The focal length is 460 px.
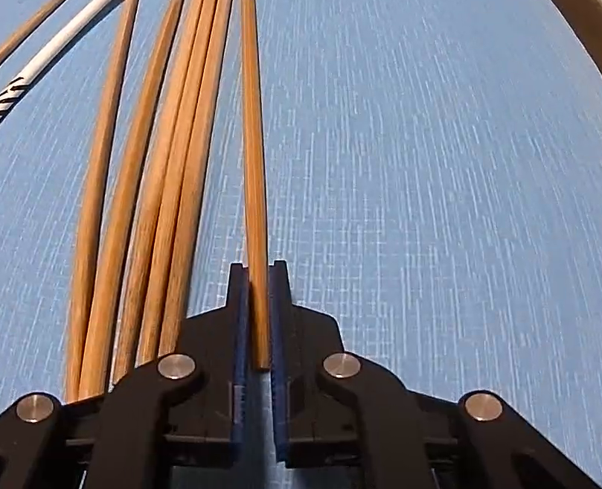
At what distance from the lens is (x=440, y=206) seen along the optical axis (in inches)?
5.89

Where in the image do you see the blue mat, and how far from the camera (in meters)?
[443, 164], 0.159 meters

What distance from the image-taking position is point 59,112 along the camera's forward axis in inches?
6.72

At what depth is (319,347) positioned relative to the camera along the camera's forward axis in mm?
92

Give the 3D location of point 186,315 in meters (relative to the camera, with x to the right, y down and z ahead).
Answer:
(-0.033, 0.021, 0.129)

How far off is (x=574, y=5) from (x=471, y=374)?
32.4 cm

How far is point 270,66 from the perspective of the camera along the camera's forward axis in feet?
0.606

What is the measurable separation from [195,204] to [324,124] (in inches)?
2.33

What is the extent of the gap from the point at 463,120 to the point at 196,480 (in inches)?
6.18

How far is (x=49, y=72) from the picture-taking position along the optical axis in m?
0.184

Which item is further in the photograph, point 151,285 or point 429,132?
point 429,132

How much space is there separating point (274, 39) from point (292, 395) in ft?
0.551

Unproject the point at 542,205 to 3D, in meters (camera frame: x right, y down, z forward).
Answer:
(0.089, -0.011, 0.151)

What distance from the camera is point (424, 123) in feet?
0.555

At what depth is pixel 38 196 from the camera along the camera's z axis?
148 mm

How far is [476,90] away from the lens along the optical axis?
0.180 metres

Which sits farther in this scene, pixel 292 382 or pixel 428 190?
pixel 428 190

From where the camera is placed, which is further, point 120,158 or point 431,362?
point 120,158
